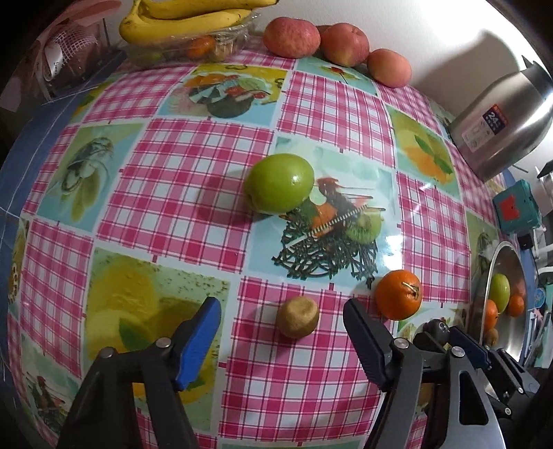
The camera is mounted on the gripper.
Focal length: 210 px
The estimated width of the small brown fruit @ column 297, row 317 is 1.0 inches.
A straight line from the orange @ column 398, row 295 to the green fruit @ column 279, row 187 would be 4.0 inches long.
